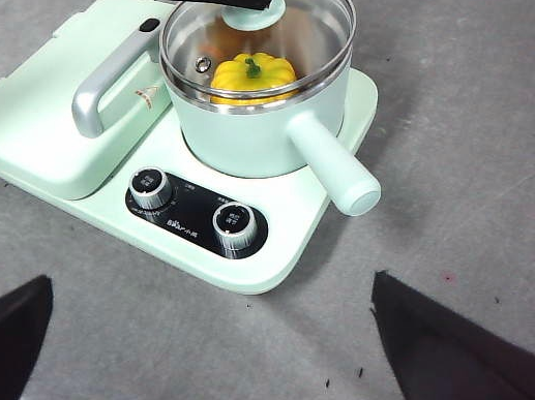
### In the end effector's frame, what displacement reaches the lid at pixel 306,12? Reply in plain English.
It's 0.078 m right, 0.059 m up and 0.305 m forward.

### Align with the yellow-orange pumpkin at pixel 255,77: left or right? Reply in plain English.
That's right.

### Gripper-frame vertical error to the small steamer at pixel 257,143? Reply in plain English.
For the arm to point straight at the small steamer at pixel 257,143, its up/down shift in gripper coordinates is 0.035 m down.

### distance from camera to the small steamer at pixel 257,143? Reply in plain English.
0.364 m.

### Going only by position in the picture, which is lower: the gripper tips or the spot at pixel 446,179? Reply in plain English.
In the picture, the gripper tips appear lower than the spot at pixel 446,179.

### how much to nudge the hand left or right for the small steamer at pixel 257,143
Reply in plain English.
0.035 m right, more or less.

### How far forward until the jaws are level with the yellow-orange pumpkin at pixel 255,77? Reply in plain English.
Something like 0.301 m.

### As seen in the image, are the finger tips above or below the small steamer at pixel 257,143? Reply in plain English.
The finger tips appear below the small steamer at pixel 257,143 in the image.

